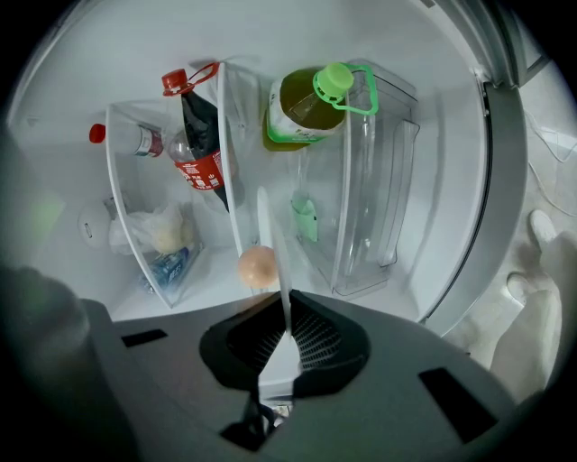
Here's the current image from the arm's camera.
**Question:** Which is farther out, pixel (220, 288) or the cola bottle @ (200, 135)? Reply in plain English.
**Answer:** Pixel (220, 288).

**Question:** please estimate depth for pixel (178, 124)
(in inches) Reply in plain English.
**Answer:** About 4.9 in from the camera.

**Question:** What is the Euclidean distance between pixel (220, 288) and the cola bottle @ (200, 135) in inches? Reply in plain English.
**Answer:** My estimate is 12.5 in.

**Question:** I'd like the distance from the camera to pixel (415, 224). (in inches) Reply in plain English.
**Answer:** It's 8.2 in away.

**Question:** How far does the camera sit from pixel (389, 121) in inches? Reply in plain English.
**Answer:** Approximately 5.9 in.

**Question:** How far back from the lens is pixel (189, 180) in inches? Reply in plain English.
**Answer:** Its depth is about 7.9 in.

